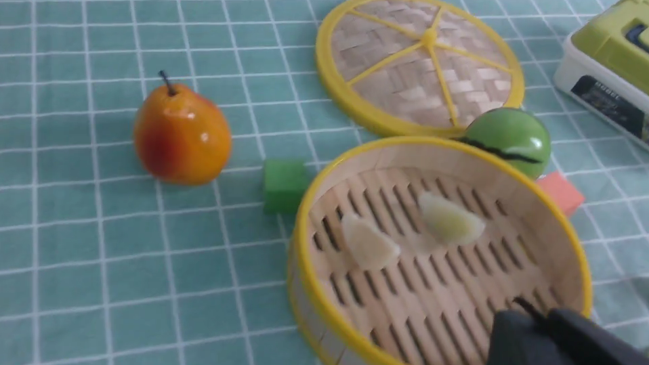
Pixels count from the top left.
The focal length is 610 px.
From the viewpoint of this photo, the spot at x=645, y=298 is 533 mm away.
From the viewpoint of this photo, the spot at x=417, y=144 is 519 mm away.
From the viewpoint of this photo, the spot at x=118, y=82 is 585 mm away.
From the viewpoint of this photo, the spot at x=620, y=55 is 628 mm away.
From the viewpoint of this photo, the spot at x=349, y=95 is 608 mm away.
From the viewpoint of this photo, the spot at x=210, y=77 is 612 mm away.
